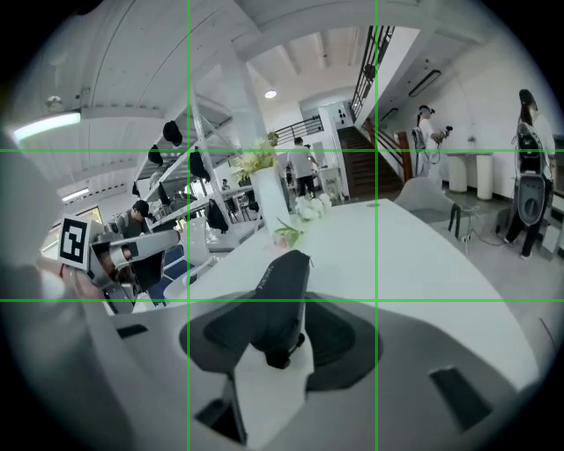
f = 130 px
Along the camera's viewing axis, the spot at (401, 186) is 242.4 cm out.
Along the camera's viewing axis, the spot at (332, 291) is 19.5 cm out.
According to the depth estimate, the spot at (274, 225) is 46.3 cm from the camera.
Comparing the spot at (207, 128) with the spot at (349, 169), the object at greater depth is the spot at (349, 169).
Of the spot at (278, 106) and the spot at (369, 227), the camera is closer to the spot at (369, 227).
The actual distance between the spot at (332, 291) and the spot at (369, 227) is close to 26.1 cm.
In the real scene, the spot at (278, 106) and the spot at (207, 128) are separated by 601.8 cm, point to point.
